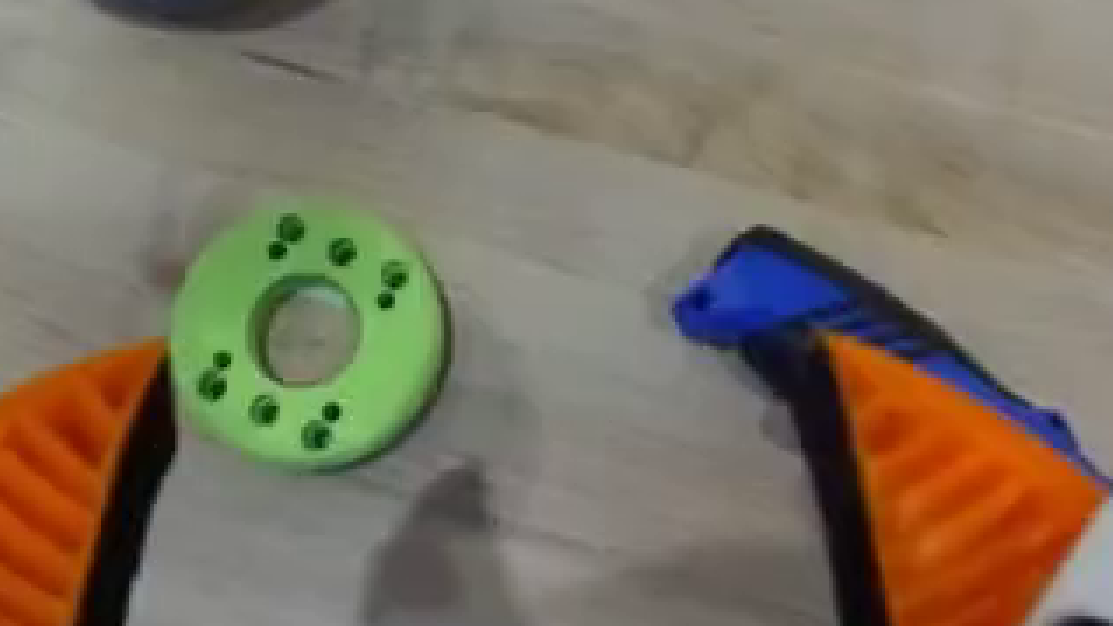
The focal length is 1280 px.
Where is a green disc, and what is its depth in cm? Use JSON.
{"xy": [292, 250], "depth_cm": 42.3}
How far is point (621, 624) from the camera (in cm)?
40.8
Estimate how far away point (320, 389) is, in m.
0.412
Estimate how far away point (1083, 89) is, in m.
0.435
